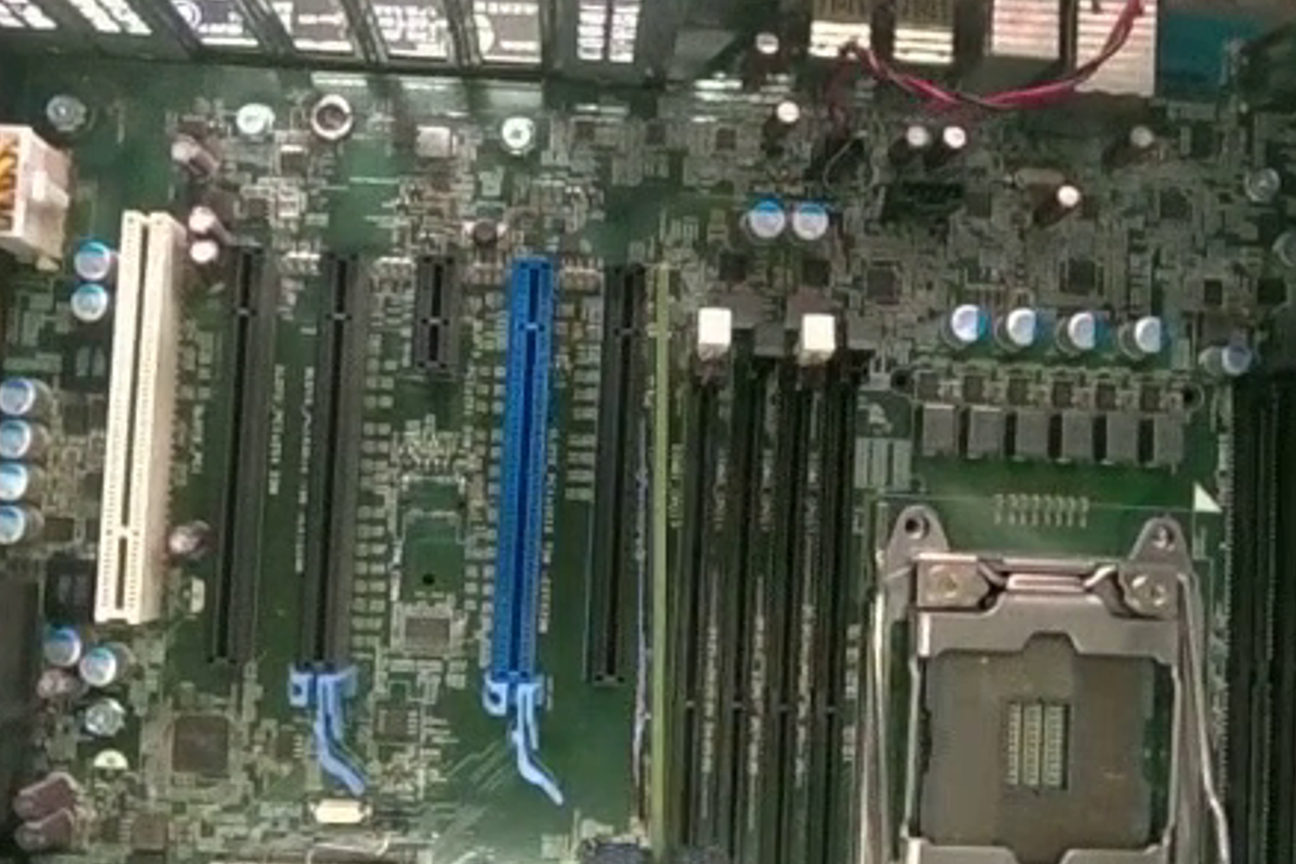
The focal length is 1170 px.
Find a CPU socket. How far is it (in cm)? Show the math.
Position in the image: (1037, 788)
Opposite edges: (862, 739), (1208, 751)
Size in pixels = √((1208 − 862)² + (751 − 739)²) = 346 px
Actual size ≈ 7.9 cm
Distance from the camera = focal length × actual size / size in pixels = 1170 × 7.9 / 346 = 26.7 cm
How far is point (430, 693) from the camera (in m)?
0.25
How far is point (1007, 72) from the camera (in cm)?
24.6
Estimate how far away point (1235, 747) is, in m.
0.26
